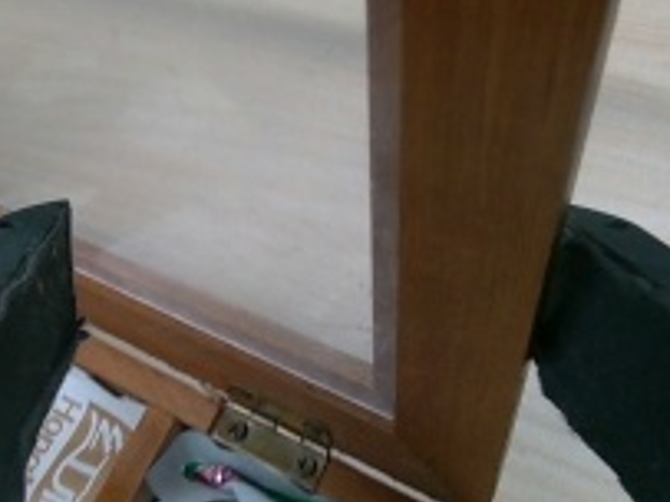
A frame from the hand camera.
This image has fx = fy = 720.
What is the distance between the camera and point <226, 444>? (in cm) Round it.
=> 15 cm.
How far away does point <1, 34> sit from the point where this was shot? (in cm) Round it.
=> 9 cm.
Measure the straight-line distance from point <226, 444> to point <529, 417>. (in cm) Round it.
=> 8 cm.
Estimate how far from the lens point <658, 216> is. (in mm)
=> 215 mm.
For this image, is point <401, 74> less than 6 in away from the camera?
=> Yes.
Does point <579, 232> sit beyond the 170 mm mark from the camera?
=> No.
